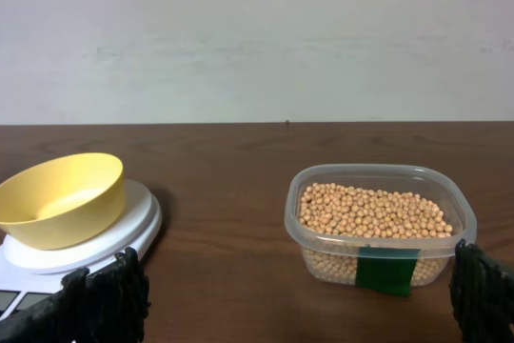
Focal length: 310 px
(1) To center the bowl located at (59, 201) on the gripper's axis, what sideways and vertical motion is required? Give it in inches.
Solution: Left 10.3 in, down 4.1 in.
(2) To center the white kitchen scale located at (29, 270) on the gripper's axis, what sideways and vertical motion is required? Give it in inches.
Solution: Left 9.7 in, down 5.3 in.
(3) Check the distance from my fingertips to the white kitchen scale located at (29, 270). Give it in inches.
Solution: Roughly 12.5 in.
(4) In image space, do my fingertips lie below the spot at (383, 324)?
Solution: No.
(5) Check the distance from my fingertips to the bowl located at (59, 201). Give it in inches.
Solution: Roughly 14.2 in.
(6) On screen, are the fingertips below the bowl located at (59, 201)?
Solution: Yes.
